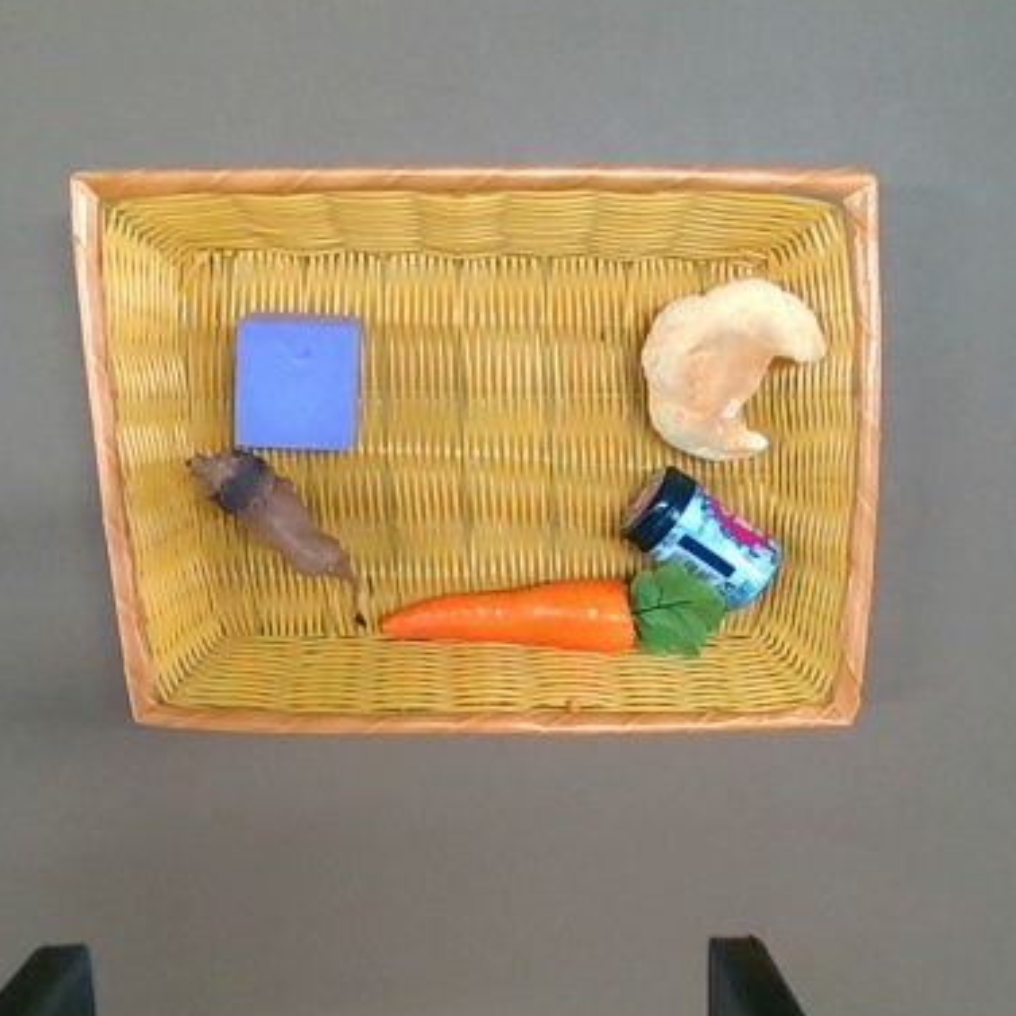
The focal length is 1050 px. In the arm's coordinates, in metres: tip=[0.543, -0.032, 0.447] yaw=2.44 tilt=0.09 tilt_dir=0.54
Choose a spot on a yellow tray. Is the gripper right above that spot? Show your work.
Yellow tray: at (146, 696)
Going straight down, the gripper lands at: (471, 523)
Error right in the image ~ -0.171 m
Error up in the image ~ -0.080 m
Image right, in the arm's axes = (cos(yaw), sin(yaw)) = (cos(2.44), sin(2.44)) = (-0.764, 0.645)
Image up, in the arm's axes = (-sin(yaw), cos(yaw)) = (-0.645, -0.764)
Move = error right * image right + error up * image up = -0.171 * (-0.764, 0.645) + (-0.080) * (-0.645, -0.764) = (0.182, -0.049) m
New position = tip + move = (0.543, -0.032) + (0.182, -0.049) = (0.725, -0.081) m
Distance to move = sqrt(0.182**2 + (-0.049)**2) = 0.188 m
Lined up (within 0.02 m)? 0.188 >= 0.02, so no
